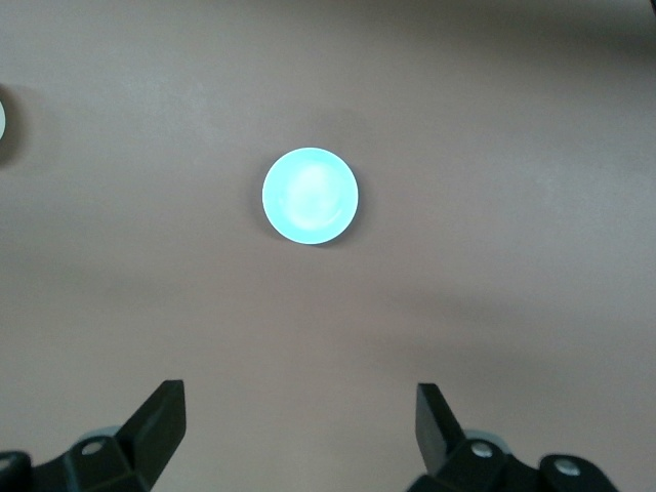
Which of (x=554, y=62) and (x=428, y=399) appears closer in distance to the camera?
(x=428, y=399)

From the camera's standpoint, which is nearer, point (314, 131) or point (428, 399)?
point (428, 399)

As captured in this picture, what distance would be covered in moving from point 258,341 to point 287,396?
0.305 feet

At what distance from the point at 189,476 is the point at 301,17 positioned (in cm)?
68.1

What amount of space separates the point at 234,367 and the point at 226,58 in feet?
1.41

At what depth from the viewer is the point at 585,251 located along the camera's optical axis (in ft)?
1.80

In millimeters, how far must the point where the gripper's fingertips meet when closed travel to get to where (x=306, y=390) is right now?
444

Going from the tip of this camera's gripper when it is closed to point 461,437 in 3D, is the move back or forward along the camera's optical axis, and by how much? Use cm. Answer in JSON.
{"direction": "back", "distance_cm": 4.9}

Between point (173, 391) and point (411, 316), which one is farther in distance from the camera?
point (411, 316)

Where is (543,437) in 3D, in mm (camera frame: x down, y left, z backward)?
(282, -317, -585)

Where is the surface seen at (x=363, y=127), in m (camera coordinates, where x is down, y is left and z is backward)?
(-0.160, -0.044, -0.530)

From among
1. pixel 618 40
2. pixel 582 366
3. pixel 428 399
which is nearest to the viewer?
pixel 428 399

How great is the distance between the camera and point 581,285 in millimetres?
554

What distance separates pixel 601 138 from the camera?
1.728 ft

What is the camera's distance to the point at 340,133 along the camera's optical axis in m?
0.53

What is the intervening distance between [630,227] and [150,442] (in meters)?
0.64

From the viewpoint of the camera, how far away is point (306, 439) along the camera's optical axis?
59.2 centimetres

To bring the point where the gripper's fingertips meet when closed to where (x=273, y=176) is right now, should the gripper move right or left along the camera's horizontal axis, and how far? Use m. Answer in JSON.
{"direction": "left", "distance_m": 0.063}

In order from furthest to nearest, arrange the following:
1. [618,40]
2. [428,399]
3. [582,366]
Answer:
1. [582,366]
2. [618,40]
3. [428,399]

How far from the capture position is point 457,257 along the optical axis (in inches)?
21.70

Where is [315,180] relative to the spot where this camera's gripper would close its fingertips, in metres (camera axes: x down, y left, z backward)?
(-0.149, 0.010, -0.366)

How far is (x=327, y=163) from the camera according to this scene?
1.690 feet

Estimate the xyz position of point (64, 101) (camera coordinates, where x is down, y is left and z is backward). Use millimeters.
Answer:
(-197, 360, -530)

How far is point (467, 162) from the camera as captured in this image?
534 millimetres

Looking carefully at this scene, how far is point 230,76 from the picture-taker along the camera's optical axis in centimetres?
52.3

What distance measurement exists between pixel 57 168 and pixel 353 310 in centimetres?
45.4

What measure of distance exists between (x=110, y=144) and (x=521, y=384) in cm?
67.4
